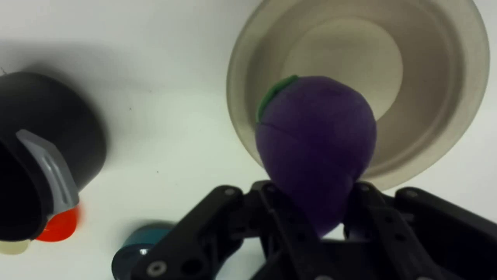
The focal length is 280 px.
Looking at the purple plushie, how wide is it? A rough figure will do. approximately 2 inches
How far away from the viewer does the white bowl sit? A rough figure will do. approximately 7 inches
